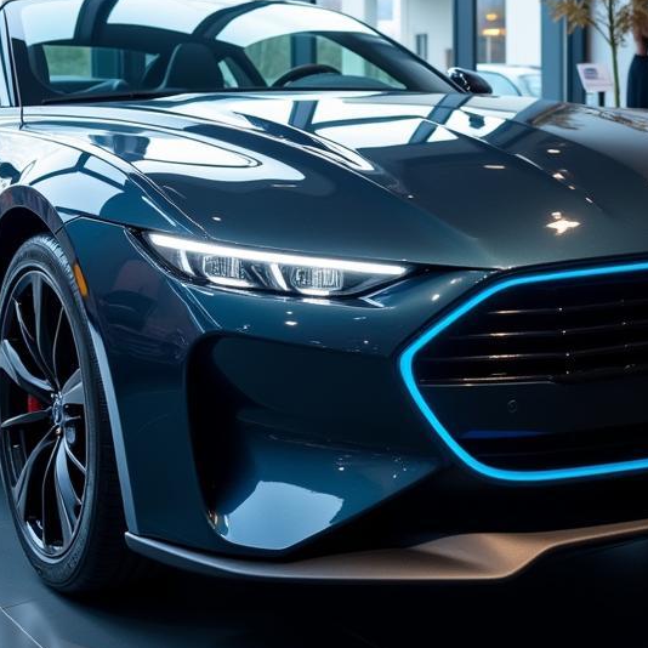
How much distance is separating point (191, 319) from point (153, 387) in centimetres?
12

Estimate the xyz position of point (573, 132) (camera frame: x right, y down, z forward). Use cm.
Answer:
(43, -33, 217)

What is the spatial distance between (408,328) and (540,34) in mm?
7322

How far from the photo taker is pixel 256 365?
172 cm

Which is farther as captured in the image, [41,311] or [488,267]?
[41,311]

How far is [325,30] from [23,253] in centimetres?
115

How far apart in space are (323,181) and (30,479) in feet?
2.55

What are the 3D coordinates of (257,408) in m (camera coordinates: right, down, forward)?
(-0.09, 0.11, 1.74)

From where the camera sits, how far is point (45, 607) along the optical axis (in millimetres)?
2154

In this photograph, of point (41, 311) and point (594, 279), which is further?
point (41, 311)

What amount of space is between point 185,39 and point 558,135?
1001 millimetres

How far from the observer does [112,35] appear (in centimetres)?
273

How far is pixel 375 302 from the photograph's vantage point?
1.66 m

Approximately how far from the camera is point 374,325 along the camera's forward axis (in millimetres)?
1653

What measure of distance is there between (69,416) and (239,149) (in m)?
0.50

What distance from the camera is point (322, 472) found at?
1698mm

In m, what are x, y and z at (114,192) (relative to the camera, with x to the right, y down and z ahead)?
(-0.31, -0.20, 1.92)

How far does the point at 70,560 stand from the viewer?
2089mm

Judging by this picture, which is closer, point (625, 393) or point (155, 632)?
point (625, 393)

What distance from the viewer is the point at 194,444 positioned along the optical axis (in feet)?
5.78

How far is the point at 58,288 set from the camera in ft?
6.60
